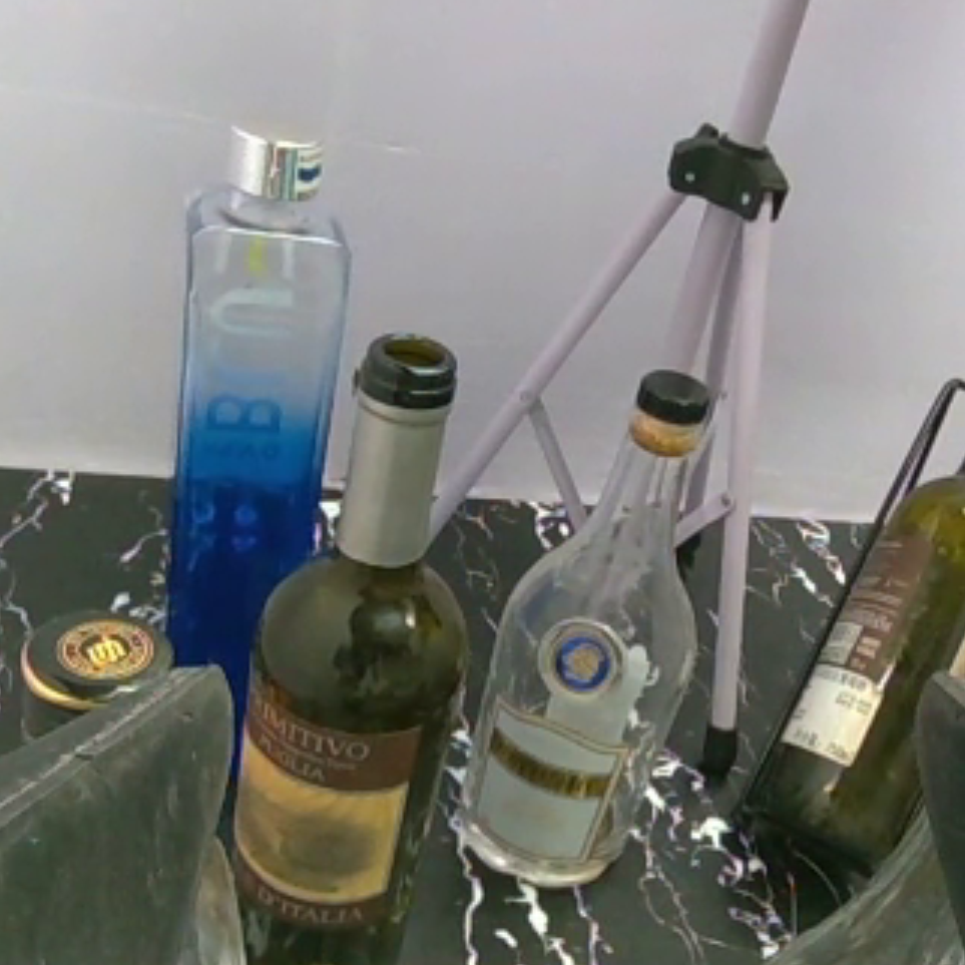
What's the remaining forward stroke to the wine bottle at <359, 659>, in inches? 5.4 in
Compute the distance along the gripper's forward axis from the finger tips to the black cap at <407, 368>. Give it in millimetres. 181 mm
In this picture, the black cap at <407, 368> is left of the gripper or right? left
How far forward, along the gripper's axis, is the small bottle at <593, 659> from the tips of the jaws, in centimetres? 20.3 cm
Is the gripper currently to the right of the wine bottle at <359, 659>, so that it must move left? yes
